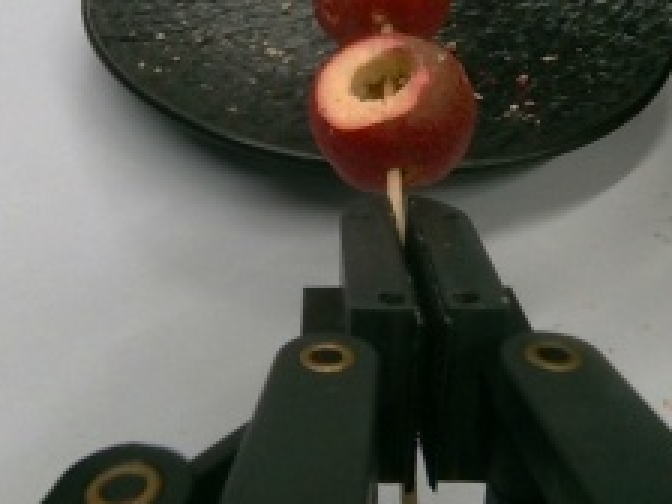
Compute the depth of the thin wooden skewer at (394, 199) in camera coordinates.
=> The depth is 0.099 m.
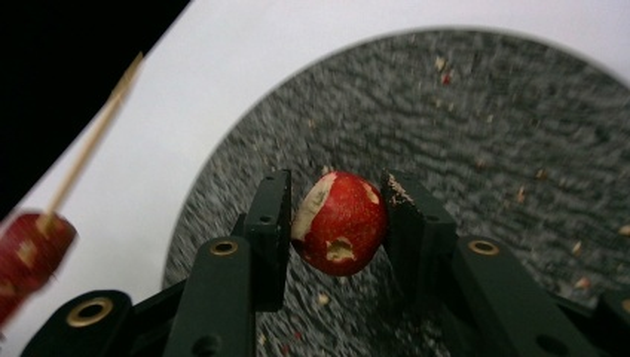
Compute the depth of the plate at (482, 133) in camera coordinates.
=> The depth is 0.132 m.
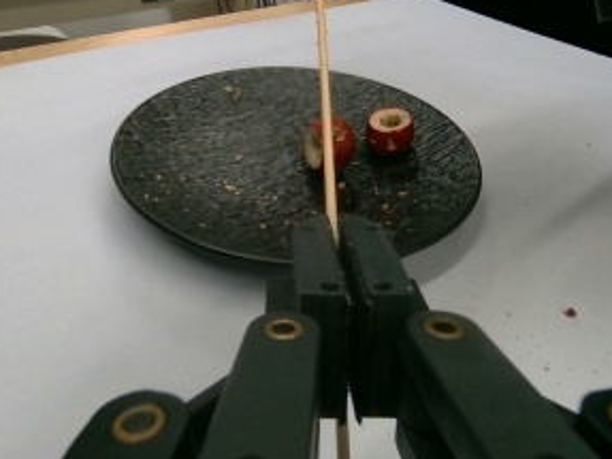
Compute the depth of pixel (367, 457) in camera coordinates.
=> The depth is 0.154 m.
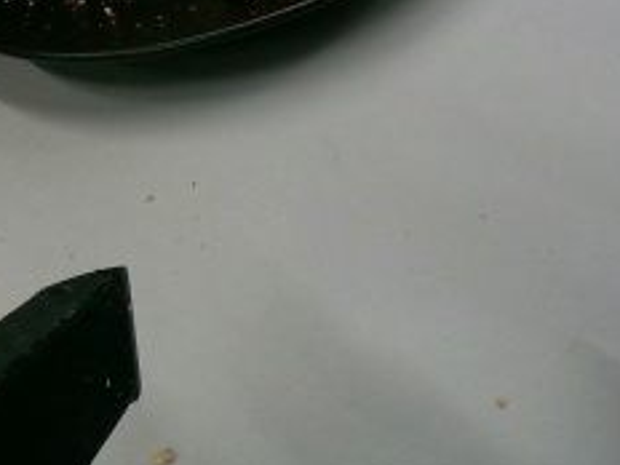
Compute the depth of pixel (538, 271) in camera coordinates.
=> The depth is 0.126 m.
